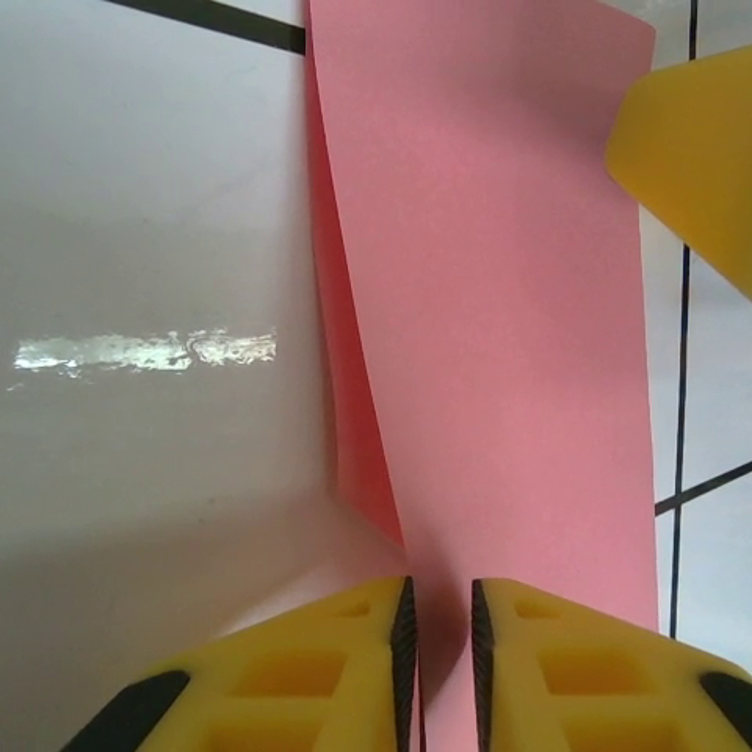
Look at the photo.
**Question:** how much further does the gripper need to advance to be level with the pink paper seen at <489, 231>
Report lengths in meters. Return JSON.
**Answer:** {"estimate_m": 0.049}

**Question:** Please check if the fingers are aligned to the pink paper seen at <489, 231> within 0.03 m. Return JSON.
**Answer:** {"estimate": false}

